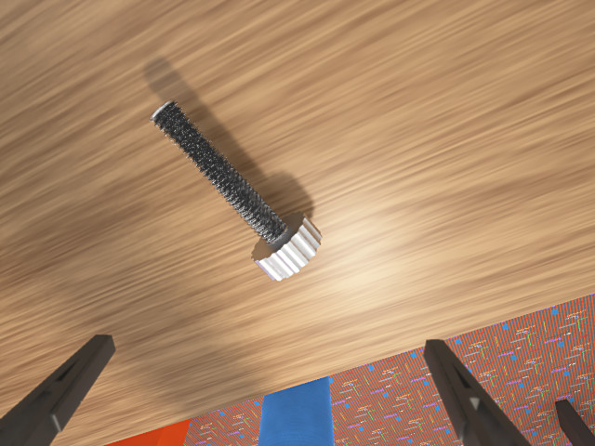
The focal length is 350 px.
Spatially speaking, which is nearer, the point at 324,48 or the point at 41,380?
the point at 324,48

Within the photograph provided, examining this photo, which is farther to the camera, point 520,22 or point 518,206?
point 518,206

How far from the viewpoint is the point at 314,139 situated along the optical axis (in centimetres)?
23.2

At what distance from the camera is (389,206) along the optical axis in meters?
0.253

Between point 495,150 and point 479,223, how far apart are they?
55mm

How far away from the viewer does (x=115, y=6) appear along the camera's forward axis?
0.199 metres

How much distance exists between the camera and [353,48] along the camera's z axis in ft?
0.679

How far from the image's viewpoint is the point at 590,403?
131.2 cm

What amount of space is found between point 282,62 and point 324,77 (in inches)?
1.09

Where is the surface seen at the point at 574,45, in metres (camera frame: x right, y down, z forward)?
(0.163, -0.104, 0.204)

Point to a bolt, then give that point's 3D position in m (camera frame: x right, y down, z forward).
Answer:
[279,237], at (-0.012, 0.009, 0.228)

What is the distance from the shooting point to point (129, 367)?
33.3 cm

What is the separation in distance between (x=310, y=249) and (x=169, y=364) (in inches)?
8.12

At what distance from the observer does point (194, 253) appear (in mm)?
273

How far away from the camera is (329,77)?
21.4 cm

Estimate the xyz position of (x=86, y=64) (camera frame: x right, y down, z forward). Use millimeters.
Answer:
(-129, -97, 213)

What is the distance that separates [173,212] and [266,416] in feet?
0.944

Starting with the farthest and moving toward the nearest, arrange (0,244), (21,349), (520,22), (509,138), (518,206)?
1. (21,349)
2. (0,244)
3. (518,206)
4. (509,138)
5. (520,22)
